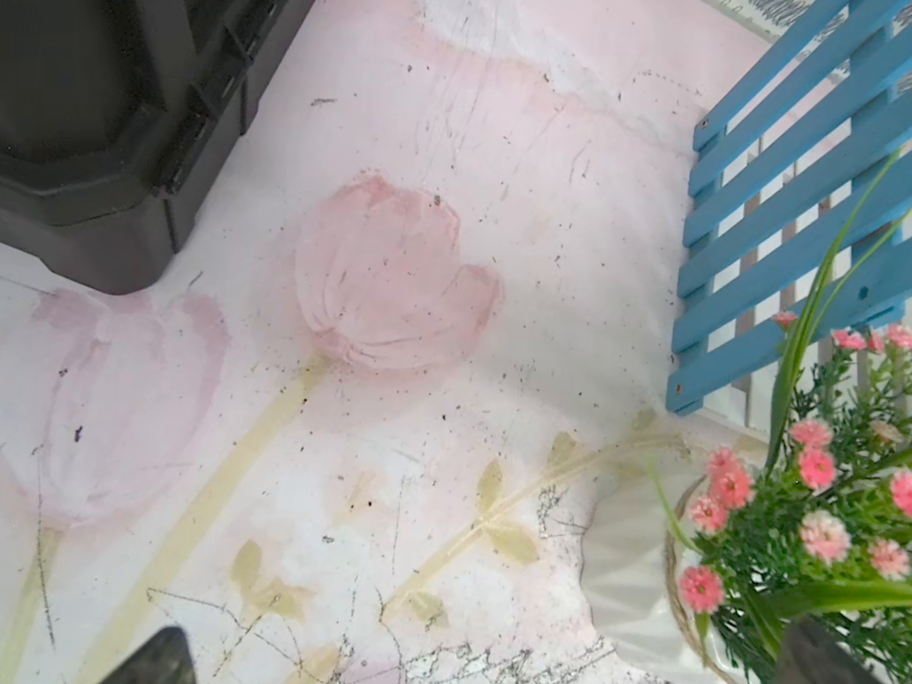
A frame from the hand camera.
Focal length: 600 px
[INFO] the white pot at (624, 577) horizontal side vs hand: Right
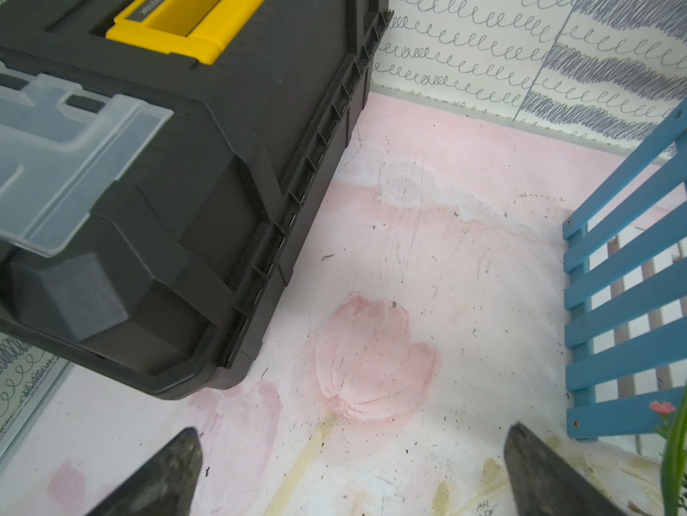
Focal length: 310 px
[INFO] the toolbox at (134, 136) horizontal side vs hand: Left
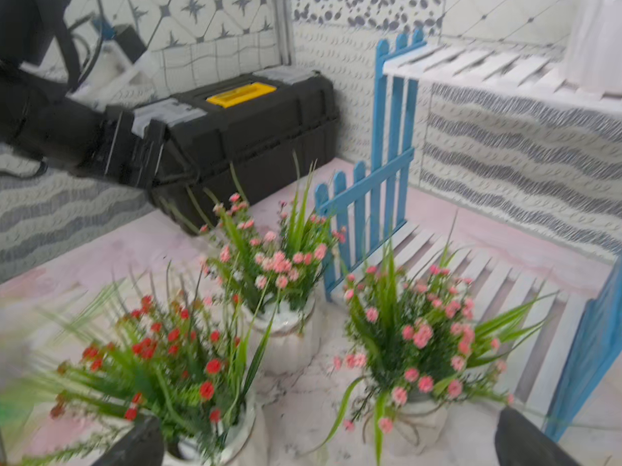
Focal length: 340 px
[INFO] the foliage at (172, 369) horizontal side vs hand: Left
